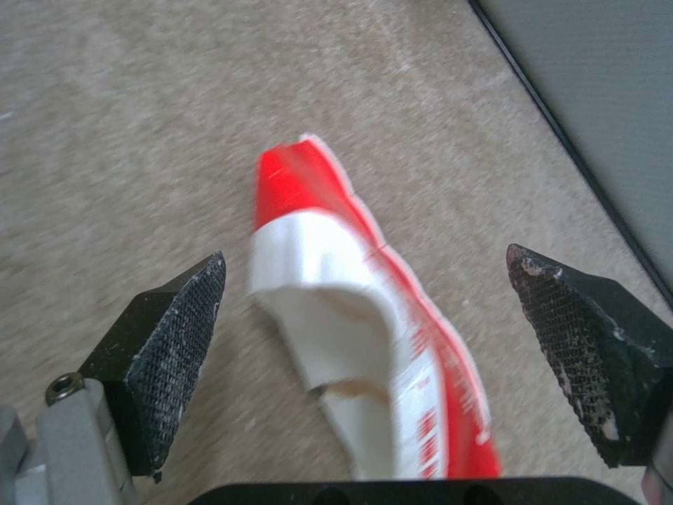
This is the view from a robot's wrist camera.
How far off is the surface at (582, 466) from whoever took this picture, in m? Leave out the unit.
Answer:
0.273
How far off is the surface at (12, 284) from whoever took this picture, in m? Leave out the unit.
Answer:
0.134
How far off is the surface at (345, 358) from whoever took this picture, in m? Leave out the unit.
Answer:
0.147
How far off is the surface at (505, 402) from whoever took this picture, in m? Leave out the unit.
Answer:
0.254
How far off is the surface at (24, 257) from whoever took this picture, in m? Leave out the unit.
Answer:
0.139
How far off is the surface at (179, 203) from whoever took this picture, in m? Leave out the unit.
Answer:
0.180
